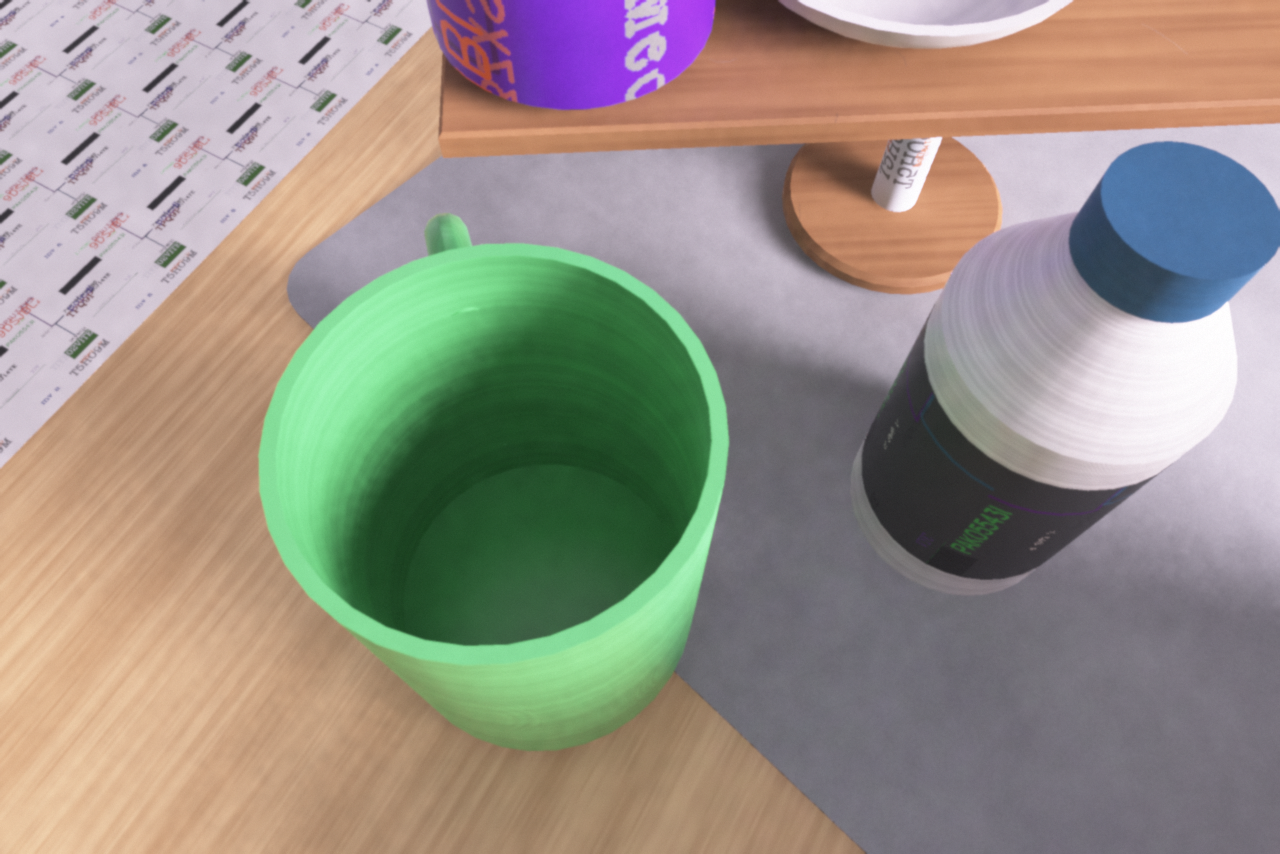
Operator: In this picture, how far from the camera is the mug seen at 503,483?
(a) 26.6 cm (b) 53.8 cm
Robot: a
Operator: I need to know which is nearer the camera, the point at 460,683 or the point at 452,103.
(a) the point at 452,103 (b) the point at 460,683
Robot: b
Operator: Is the distance from the camera to the bottle seen at 1064,370 smaller than the distance from the camera to the point at 1207,110?
(a) Yes (b) No
Robot: a
Operator: I'd like to know which is nearer the camera: the point at 991,584 or the point at 617,707.
(a) the point at 991,584 (b) the point at 617,707
Robot: b
Operator: which is nearer, the point at 957,287 or the point at 598,163
(a) the point at 957,287 (b) the point at 598,163
Robot: a
Operator: How far is it from the mug seen at 503,483 over to the bottle seen at 1064,370?
(a) 15.5 cm (b) 5.0 cm (c) 8.8 cm (d) 2.9 cm
Robot: a
